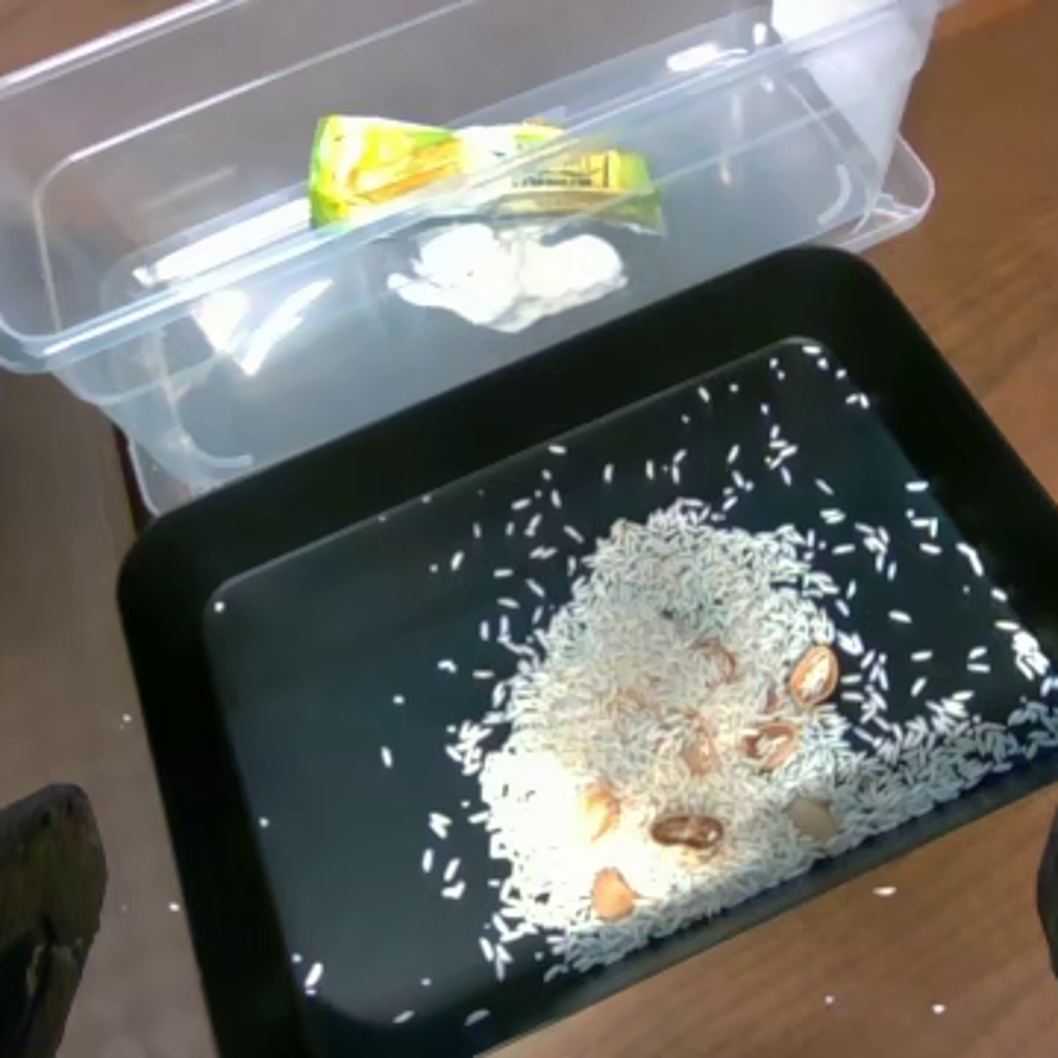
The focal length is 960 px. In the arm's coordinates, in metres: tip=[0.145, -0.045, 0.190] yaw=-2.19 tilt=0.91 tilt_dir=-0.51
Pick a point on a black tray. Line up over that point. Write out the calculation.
Black tray: at (283, 548)
Where the gripper would land: (653, 962)
Error right in the image ≈ -0.125 m
Error up in the image ≈ 0.133 m
Image right, in the arm's axes = (cos(yaw), sin(yaw)) = (cos(-2.19), sin(-2.19)) = (-0.580, -0.814)
Image up, in the arm's axes = (-sin(yaw), cos(yaw)) = (0.814, -0.580)
Move = error right · image right + error up · image up = -0.125 · (-0.580, -0.814) + 0.133 · (0.814, -0.580) = (0.181, 0.025) m
New position = tip + move = (0.145, -0.045) + (0.181, 0.025) = (0.326, -0.020) m
Distance to move = √(0.181² + 0.025²) = 0.183 m
Lined up to begin with (within 0.02 m)? 0.183 ≥ 0.02, so no
